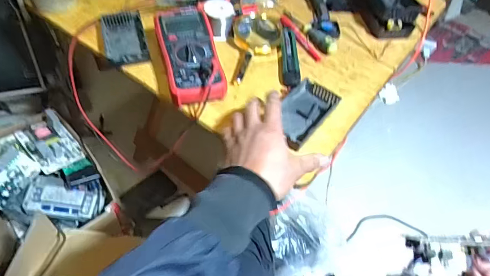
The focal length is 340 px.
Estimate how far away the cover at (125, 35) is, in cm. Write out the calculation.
Opposite edges: (118, 12), (129, 64)
Physical span across the view ≈ 9.3 cm
Span in the image = √((129 − 118)² + (64 − 12)²) = 53 px
Distance = focal length × physical span ÷ span in the image = 340 × 9.3 ÷ 53 = 59.7 cm
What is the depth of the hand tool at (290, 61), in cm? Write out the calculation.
Opposite edges: (289, 29), (292, 88)
Physical span across the view ≈ 10.5 cm
Span in the image = √((292 − 289)² + (88 − 29)²) = 59 px
Distance = focal length × physical span ÷ span in the image = 340 × 10.5 ÷ 59 = 60.5 cm
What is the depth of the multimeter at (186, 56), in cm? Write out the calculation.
Opposite edges: (180, 8), (202, 101)
Physical span across the view ≈ 15.6 cm
Span in the image = √((202 − 180)² + (101 − 8)²) = 96 px
Distance = focal length × physical span ÷ span in the image = 340 × 15.6 ÷ 96 = 55.2 cm
